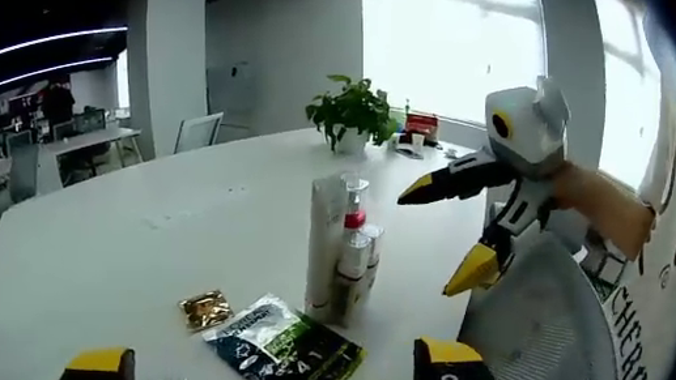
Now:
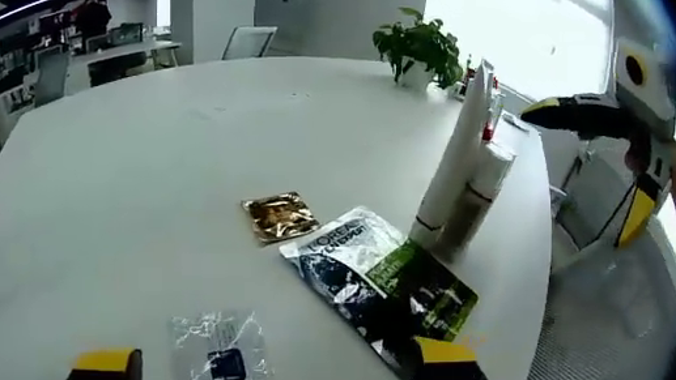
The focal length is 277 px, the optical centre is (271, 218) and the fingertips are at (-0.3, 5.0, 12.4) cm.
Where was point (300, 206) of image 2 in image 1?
[220, 301]
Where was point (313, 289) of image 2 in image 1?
[225, 361]
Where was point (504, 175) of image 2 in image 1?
[365, 257]
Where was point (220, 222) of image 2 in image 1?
[162, 319]
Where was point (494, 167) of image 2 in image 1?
[352, 254]
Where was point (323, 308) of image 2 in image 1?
[232, 375]
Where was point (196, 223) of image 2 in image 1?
[147, 321]
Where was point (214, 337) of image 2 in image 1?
out of view
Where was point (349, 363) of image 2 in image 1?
out of view
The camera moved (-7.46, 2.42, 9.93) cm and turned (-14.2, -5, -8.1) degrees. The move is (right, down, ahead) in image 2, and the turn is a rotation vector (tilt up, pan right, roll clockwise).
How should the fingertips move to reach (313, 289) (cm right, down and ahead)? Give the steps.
Match in image 1: (225, 361)
Lens distortion: too large to triangulate
Depth by eye ≈ 20.7 cm
Right of the camera ≈ 3.2 cm
Down from the camera ≈ 5.5 cm
Offset = (right, down, depth) − fingertips = (3.2, 5.5, 20.7) − (-0.3, 5.0, 12.4) = (3.5, 0.5, 8.3) cm
If I closed now, would that point be between the fingertips? no
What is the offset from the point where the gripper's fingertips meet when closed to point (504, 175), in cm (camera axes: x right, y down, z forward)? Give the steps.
Match in image 1: (365, 257)
Lens distortion: too large to triangulate
Depth by eye ≈ 16.7 cm
Right of the camera ≈ 19.4 cm
Down from the camera ≈ -3.5 cm
Offset = (right, down, depth) − fingertips = (19.4, -3.5, 16.7) − (-0.3, 5.0, 12.4) = (19.7, -8.5, 4.3) cm
If I closed now, would that point be between the fingertips? no
